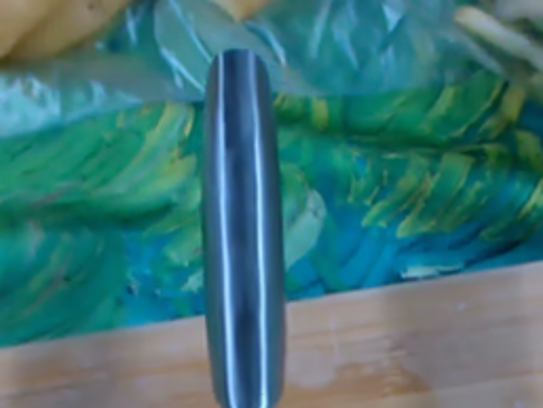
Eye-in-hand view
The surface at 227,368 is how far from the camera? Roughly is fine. 0.17 m
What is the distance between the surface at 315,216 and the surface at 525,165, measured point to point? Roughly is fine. 0.08 m
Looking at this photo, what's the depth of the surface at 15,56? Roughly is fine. 0.37 m
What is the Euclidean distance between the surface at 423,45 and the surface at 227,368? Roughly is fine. 0.22 m
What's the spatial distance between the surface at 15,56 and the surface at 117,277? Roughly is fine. 0.10 m
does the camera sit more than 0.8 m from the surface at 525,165 no
